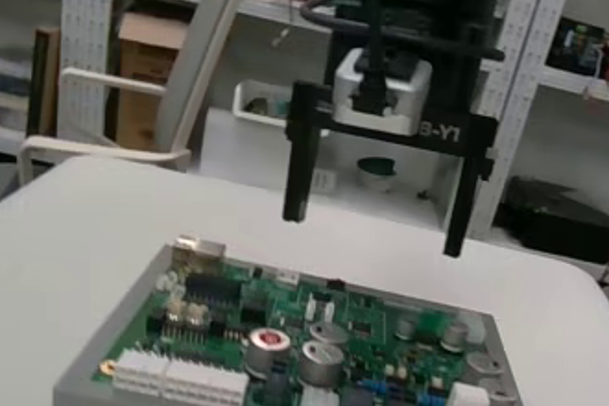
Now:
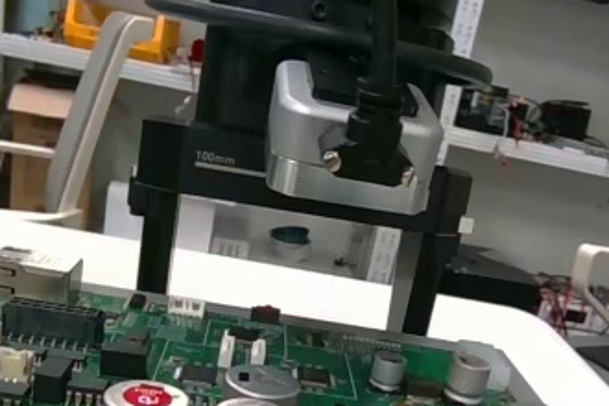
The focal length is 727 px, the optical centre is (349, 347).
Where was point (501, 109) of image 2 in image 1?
[594, 50]
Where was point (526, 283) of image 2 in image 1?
[604, 226]
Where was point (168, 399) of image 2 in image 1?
[280, 340]
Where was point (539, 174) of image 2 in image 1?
out of view
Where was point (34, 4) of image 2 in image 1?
out of view
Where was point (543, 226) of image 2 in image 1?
out of view
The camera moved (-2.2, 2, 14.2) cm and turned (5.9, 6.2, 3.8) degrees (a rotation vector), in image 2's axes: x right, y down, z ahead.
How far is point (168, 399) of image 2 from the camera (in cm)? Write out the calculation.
In image 1: (280, 340)
Lens distortion: small
With the camera's turn undone = (280, 340) rotated by (-5.9, -6.2, -3.8) degrees = (201, 423)
Disparity in x = 201 - 168 = 33 px
Pixels from centre = 201 - 349 = -148 px
Depth = (focal length · move right - pixels from centre · move ahead) / disparity = (727 · (-2.2) - (-148) · 14.2) / 33 = (-1599.4 - (-2101.6)) / 33 = 502.2 / 33 = 15.2 cm
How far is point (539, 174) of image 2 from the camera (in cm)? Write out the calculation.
In image 1: out of view, so can't triangulate
Depth by eye ≈ 293.1 cm
